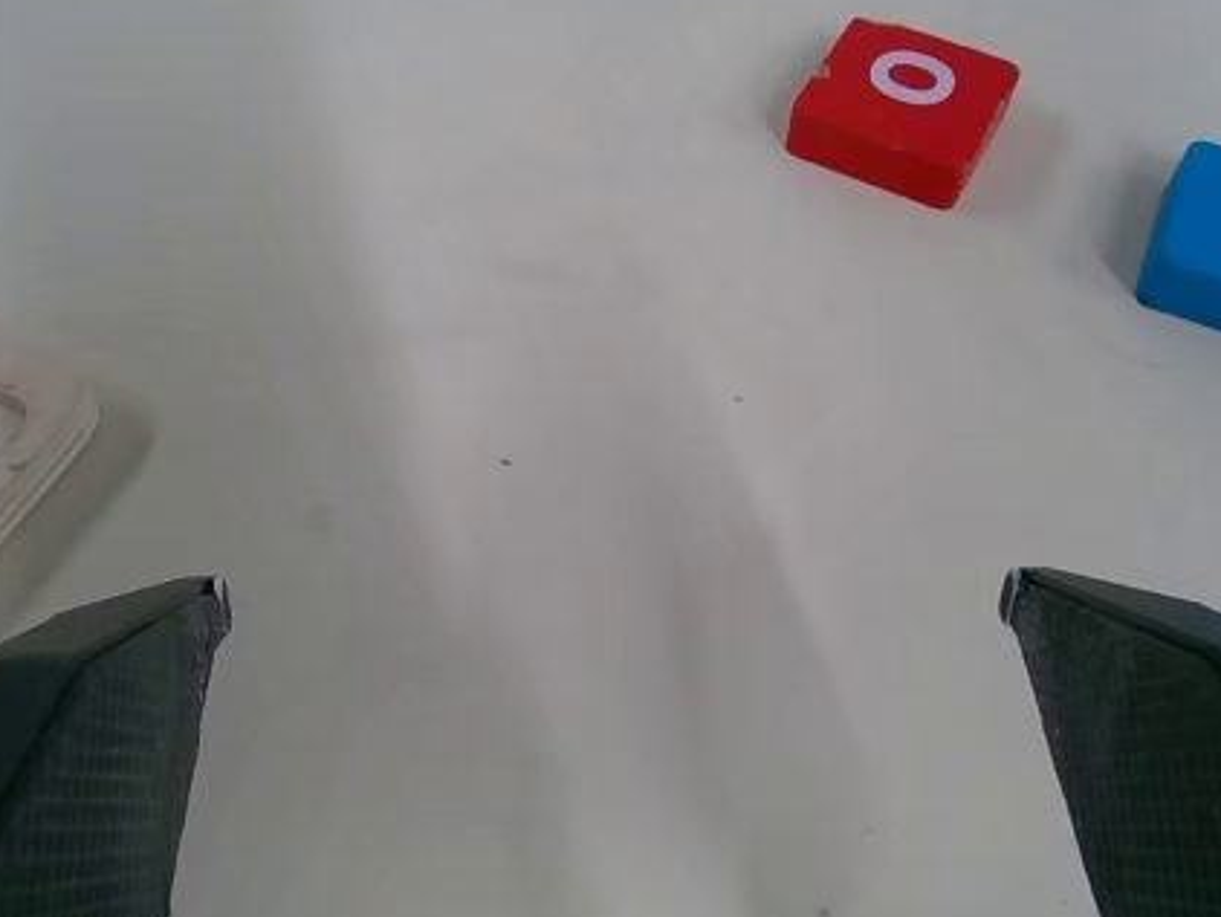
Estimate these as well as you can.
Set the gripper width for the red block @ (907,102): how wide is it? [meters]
0.030m.
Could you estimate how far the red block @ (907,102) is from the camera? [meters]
0.187m.
